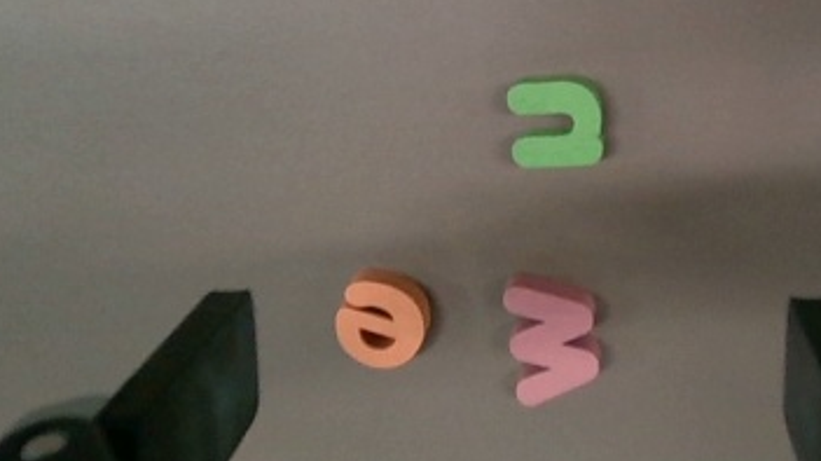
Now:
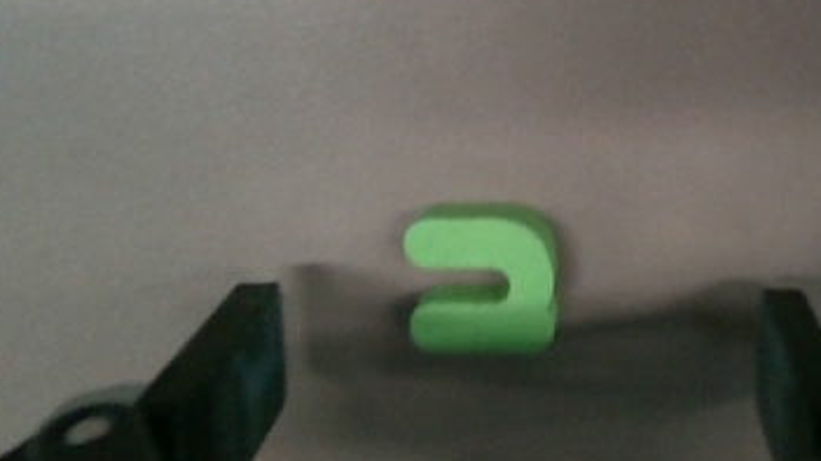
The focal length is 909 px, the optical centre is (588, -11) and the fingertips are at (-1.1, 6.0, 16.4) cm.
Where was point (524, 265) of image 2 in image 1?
[582, 111]
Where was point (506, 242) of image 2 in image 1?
[571, 96]
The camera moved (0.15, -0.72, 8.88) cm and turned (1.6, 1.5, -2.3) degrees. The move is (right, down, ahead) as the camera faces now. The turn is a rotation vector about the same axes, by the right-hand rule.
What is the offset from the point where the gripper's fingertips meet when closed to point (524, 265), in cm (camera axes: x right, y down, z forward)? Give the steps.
Match in image 1: (582, 111)
Lens distortion: small
Without the rotation = (582, 111) rotated by (-1.6, -1.5, 2.3) degrees = (553, 136)
Parallax in y = 136 − 265 = -129 px
Pixels from centre = 136 − (-11) = 147 px
Depth = (focal length × move down − pixels from centre × move ahead) ÷ parallax = (909 × (-0.72) − 147 × 8.88) ÷ (-129) = (-654.48 − 1305.36) ÷ (-129) = -1959.84 ÷ (-129) = 15.2 cm
Right of the camera = (x − centre x) × depth ÷ focal length = (524 − 588) × 15.2 ÷ 909 = -1.1 cm
Down from the camera = (y − centre y) × depth ÷ focal length = (265 − (-11)) × 15.2 ÷ 909 = 4.6 cm
Offset = (right, down, depth) − fingertips = (-1.1, 4.6, 15.2) − (-1.1, 6.0, 16.4) = (0.0, -1.4, -1.2) cm
Would closing now pinch that exact spot? maybe
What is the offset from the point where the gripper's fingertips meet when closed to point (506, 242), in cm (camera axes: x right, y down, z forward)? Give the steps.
Match in image 1: (571, 96)
Lens distortion: small
Without the rotation = (571, 96) rotated by (-1.6, -1.5, 2.3) degrees = (542, 121)
Parallax in y = 121 − 242 = -121 px
Pixels from centre = 121 − (-11) = 132 px
Depth = (focal length × move down − pixels from centre × move ahead) ÷ parallax = (909 × (-0.72) − 132 × 8.88) ÷ (-121) = (-654.48 − 1172.16) ÷ (-121) = -1826.64 ÷ (-121) = 15.1 cm
Right of the camera = (x − centre x) × depth ÷ focal length = (506 − 588) × 15.1 ÷ 909 = -1.4 cm
Down from the camera = (y − centre y) × depth ÷ focal length = (242 − (-11)) × 15.1 ÷ 909 = 4.2 cm
Offset = (right, down, depth) − fingertips = (-1.4, 4.2, 15.1) − (-1.1, 6.0, 16.4) = (-0.3, -1.8, -1.3) cm
Would closing now pinch that exact spot? no
